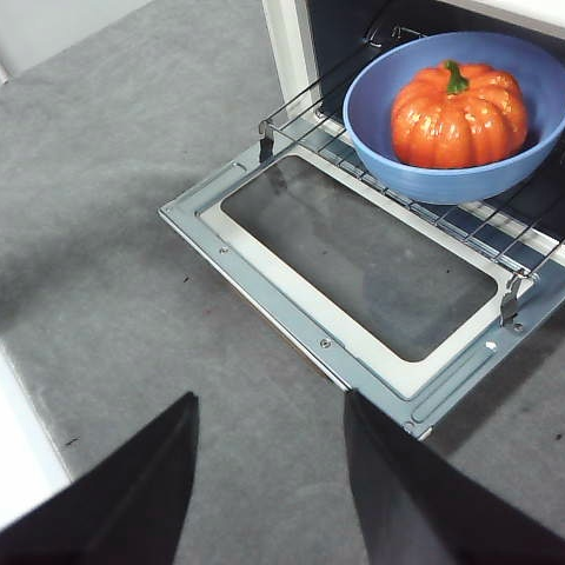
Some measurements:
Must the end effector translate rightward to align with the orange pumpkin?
yes

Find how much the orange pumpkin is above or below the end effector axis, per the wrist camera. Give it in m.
up 0.049 m

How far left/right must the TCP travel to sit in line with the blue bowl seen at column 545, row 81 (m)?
right 0.163 m

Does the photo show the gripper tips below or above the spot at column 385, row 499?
above

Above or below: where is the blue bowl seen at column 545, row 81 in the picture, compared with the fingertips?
above

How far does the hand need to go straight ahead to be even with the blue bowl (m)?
0.231 m

